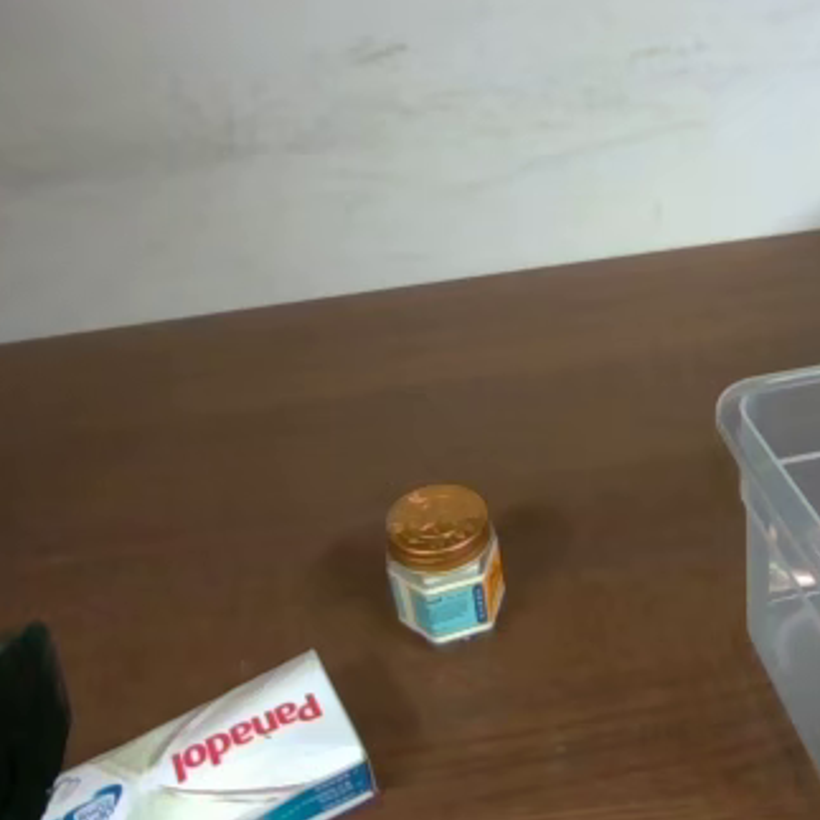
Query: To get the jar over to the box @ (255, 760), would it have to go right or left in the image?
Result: left
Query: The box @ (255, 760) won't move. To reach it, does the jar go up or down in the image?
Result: down
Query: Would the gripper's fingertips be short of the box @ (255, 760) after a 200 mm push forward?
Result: No.
